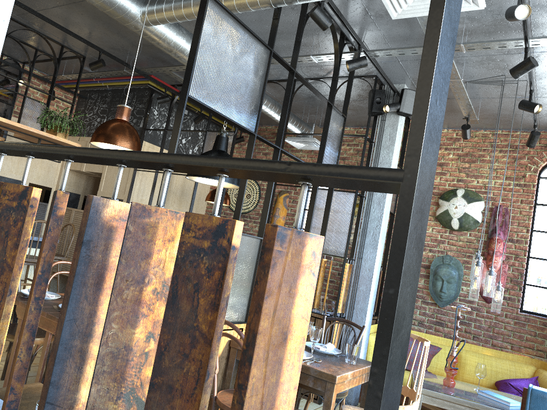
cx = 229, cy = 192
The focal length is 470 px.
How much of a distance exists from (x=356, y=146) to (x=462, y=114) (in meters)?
1.55

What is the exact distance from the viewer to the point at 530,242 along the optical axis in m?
5.38

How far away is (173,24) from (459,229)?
13.5ft

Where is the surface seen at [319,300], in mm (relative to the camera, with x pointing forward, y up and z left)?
(4745, -1089, -913)

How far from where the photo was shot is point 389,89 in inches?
197

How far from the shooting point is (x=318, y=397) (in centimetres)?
452

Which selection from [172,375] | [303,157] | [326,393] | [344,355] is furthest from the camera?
[303,157]

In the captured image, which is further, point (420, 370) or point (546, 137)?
point (546, 137)

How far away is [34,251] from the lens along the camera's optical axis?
18.3 ft

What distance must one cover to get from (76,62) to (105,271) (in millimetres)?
6427

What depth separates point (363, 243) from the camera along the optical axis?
4.83 meters

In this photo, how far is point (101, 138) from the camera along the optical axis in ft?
10.7

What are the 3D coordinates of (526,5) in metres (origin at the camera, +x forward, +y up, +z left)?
(2.70, 1.07, -1.70)

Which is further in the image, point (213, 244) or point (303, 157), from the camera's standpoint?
point (303, 157)

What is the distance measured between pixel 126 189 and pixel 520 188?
495cm

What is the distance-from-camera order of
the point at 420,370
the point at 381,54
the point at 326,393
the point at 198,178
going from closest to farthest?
1. the point at 326,393
2. the point at 381,54
3. the point at 198,178
4. the point at 420,370

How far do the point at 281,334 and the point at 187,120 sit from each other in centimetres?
720

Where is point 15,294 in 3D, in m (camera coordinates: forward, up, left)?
(0.62, -0.13, 0.28)

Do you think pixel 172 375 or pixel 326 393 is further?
pixel 326 393

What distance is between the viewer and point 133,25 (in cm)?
378

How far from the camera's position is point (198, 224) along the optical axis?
1.47ft

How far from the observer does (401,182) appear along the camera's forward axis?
33 cm

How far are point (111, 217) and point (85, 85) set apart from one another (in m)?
7.00
